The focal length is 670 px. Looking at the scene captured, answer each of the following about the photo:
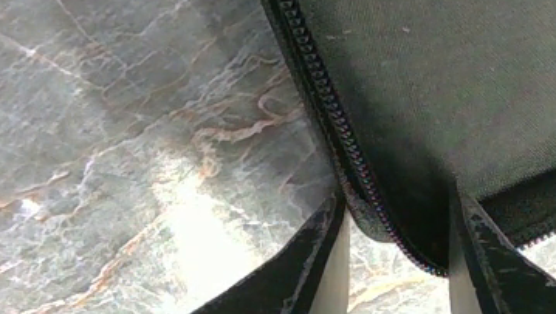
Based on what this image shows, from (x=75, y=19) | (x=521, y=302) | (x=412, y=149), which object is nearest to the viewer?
(x=521, y=302)

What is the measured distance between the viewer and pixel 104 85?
0.12 metres

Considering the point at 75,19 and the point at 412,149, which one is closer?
the point at 75,19

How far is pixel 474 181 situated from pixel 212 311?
0.08 metres

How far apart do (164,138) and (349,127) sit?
34mm

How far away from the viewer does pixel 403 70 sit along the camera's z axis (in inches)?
4.82

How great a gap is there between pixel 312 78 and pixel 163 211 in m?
0.04

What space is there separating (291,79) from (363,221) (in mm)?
35

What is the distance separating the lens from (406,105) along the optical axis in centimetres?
12.7

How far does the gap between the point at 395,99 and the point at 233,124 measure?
0.03m

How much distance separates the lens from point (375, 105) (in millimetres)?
126

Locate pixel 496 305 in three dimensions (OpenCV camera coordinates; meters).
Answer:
(0.027, 0.019, 0.081)

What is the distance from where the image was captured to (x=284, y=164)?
14.0 centimetres

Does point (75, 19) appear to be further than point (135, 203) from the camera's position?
No

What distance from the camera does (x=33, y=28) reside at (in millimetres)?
113

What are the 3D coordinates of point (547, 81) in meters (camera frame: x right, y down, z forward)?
(0.055, -0.015, 0.130)

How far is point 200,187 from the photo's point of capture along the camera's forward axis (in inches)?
5.51

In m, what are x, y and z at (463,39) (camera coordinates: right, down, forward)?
(0.034, -0.022, 0.120)

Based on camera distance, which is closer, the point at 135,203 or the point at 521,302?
the point at 521,302

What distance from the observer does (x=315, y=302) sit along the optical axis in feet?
0.29

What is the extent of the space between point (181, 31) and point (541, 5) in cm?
6.5

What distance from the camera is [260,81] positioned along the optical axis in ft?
0.41

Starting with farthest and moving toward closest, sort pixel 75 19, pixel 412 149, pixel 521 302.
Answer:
pixel 412 149, pixel 75 19, pixel 521 302
